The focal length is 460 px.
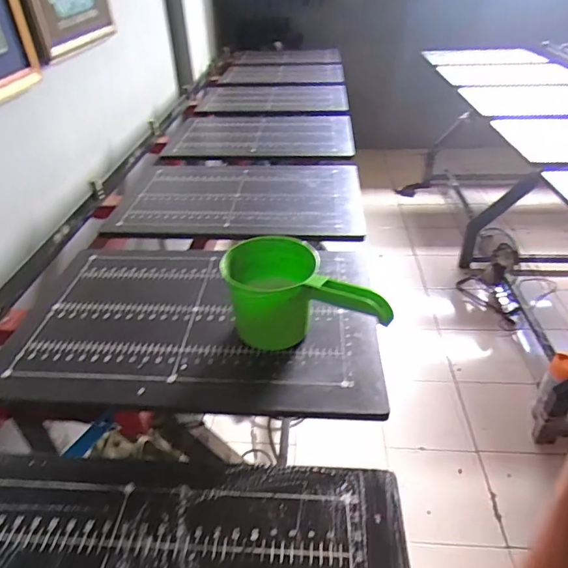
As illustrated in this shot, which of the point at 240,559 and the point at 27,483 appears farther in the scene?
the point at 27,483

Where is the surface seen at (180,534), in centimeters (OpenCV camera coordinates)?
(-11.1, 26.6, 48.5)

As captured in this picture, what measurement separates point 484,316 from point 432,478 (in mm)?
997

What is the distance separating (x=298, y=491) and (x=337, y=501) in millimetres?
46

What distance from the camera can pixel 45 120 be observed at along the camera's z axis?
144.5 centimetres

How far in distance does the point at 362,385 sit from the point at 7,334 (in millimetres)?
643

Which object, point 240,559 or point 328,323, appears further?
point 328,323

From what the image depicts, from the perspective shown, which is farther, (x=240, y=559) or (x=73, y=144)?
(x=73, y=144)

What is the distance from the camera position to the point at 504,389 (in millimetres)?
1853

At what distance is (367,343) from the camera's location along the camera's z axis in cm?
69.2

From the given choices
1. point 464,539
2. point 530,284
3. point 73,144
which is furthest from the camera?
point 530,284

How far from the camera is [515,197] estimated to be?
2.31 meters

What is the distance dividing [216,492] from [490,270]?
86.77 inches

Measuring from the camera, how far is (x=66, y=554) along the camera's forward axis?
0.47 metres

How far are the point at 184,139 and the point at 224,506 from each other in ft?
4.43

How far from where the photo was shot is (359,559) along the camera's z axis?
460 mm

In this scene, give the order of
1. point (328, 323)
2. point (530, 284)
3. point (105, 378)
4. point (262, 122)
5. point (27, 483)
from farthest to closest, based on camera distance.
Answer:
1. point (530, 284)
2. point (262, 122)
3. point (328, 323)
4. point (105, 378)
5. point (27, 483)

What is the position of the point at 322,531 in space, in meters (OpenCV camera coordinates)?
(0.041, 0.264, 0.486)

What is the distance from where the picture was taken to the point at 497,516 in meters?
1.40

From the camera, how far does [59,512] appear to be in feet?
1.65

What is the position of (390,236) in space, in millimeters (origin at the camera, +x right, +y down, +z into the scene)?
(618, -274, 2646)

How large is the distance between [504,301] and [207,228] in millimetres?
1790

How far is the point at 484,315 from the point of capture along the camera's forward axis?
222.7 centimetres
